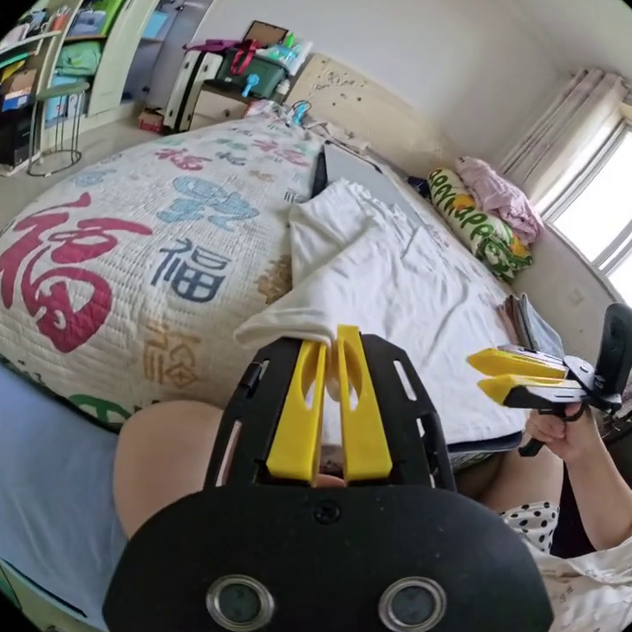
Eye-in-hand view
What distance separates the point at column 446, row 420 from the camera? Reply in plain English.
I'd estimate 0.35 m.
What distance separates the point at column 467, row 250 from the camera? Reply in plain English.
I'd estimate 1.71 m.
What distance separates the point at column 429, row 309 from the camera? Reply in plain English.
I'd estimate 0.55 m.
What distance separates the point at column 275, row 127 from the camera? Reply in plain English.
I'd estimate 1.34 m.
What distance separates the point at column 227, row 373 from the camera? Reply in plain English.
I'd estimate 0.30 m.
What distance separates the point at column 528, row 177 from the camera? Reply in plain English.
I'd estimate 1.69 m.
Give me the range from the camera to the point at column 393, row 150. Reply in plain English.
2.35 m or so.
